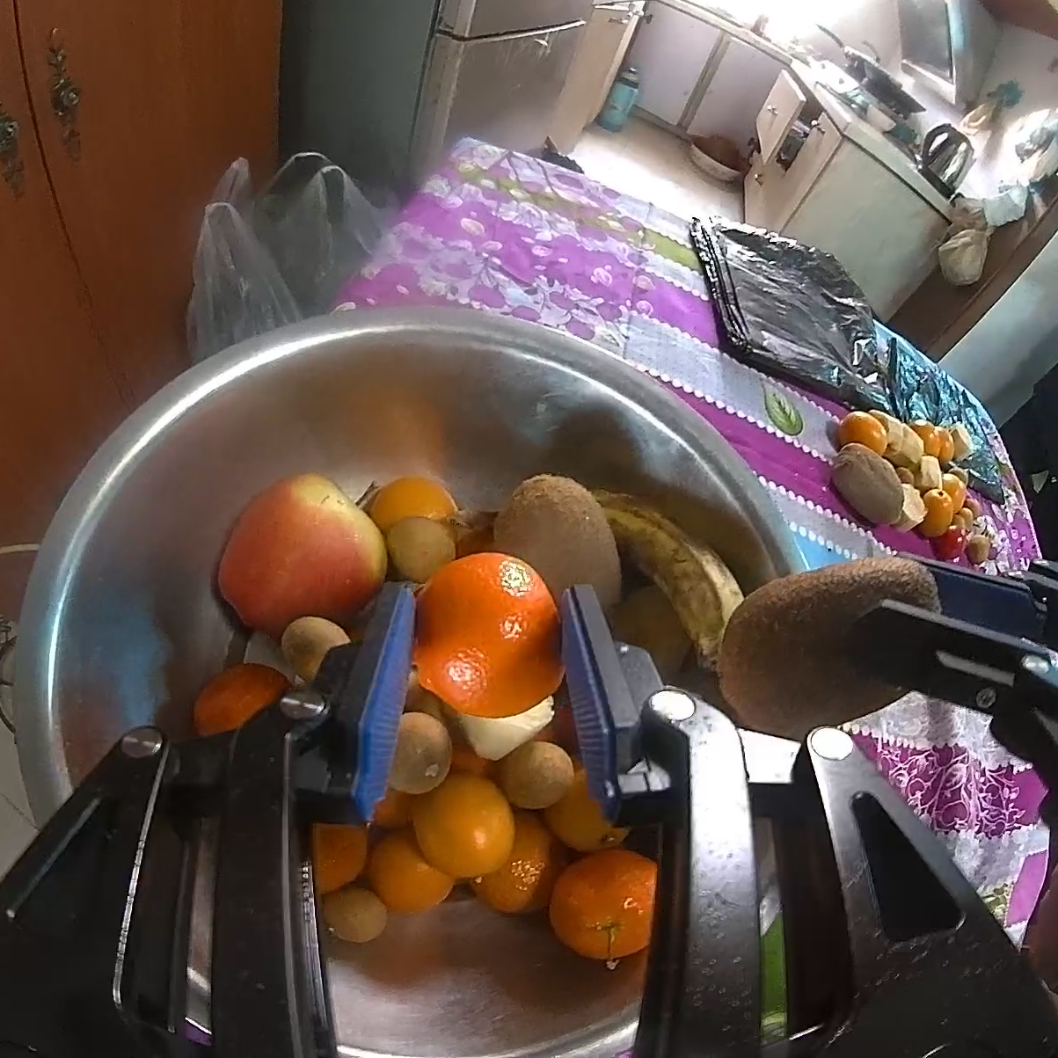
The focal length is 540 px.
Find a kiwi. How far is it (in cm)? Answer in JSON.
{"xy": [558, 531], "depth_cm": 18.9}
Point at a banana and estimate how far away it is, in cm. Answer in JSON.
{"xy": [672, 558], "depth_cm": 20.0}
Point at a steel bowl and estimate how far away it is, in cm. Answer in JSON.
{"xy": [136, 478], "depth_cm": 16.3}
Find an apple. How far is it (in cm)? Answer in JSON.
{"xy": [303, 553], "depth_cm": 17.7}
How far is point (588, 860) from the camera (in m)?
0.147
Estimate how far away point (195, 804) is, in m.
0.060
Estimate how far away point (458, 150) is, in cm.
45.3
